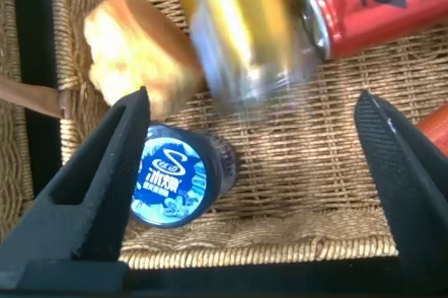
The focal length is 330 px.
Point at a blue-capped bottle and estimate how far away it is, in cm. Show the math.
Pixel: (187, 166)
Edge pixels: (176, 226), (196, 132)
Span in pixels = √((196 − 176)² + (226 − 132)²) = 96 px
Real span ≈ 4.6 cm
Depth = focal length × real span / span in pixels = 330 × 4.6 / 96 = 15.8 cm
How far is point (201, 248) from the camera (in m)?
0.177
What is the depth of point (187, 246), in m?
0.184
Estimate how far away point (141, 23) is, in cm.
17.8
